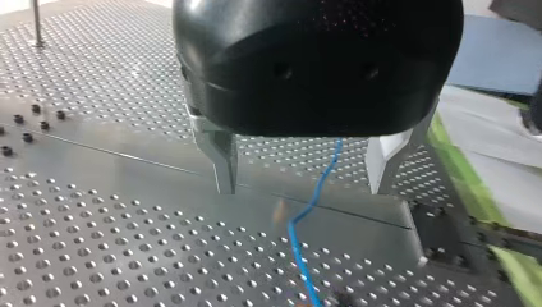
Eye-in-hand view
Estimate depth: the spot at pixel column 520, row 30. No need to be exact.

129 cm

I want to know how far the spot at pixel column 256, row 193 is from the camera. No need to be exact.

41 cm

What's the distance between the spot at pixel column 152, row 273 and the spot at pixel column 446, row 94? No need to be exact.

85 cm

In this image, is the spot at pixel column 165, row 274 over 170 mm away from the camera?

Yes

